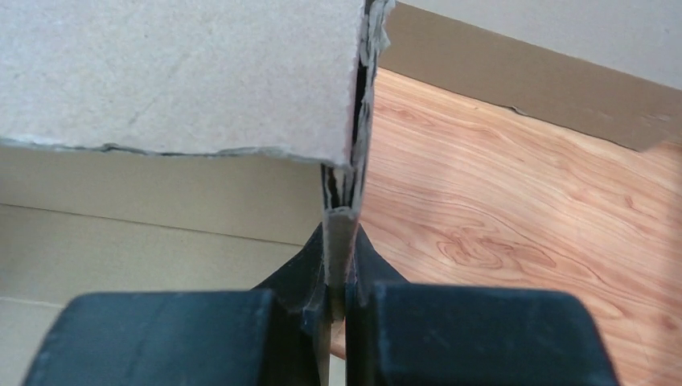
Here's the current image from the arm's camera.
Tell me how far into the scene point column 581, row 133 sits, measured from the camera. about 261 millimetres
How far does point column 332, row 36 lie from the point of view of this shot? about 74 millimetres
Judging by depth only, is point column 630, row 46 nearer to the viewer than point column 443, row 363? no
